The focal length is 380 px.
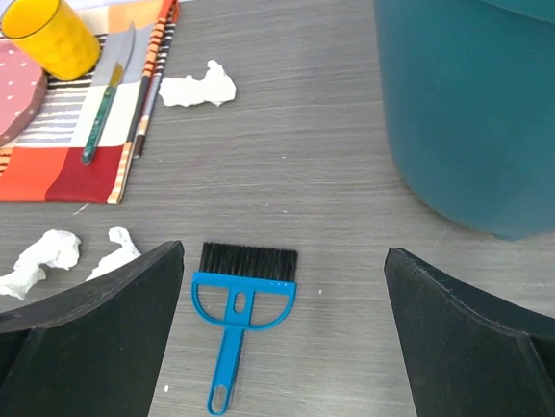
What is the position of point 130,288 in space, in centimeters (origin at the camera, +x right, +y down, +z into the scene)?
(-4.0, 2.2, 10.3)

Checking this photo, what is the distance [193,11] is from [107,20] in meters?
0.142

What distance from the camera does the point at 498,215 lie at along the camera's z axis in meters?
0.265

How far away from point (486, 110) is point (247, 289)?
0.869ft

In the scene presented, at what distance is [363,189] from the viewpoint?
0.381m

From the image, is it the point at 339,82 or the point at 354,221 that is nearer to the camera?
the point at 354,221

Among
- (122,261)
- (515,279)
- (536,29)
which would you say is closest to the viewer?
(536,29)

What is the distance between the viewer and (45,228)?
1.525 ft

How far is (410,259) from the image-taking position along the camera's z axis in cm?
12.2

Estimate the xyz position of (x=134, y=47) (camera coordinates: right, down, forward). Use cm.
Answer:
(-20.3, -22.8, 53.8)

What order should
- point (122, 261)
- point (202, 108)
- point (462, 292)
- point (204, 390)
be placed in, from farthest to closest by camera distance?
1. point (202, 108)
2. point (122, 261)
3. point (204, 390)
4. point (462, 292)

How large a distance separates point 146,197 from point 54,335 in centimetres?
39.0

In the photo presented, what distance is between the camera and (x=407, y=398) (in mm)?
305

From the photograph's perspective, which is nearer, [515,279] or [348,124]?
[515,279]

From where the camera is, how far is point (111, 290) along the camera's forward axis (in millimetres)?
97

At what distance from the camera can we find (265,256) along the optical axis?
378mm

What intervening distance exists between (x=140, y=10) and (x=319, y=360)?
0.541 meters

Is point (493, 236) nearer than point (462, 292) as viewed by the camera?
No

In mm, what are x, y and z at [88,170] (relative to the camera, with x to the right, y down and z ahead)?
(-236, -47, 477)

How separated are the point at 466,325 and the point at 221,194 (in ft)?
1.171

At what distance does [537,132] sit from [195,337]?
1.066 feet

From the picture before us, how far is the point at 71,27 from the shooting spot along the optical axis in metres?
0.499

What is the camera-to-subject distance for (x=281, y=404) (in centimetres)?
32.7
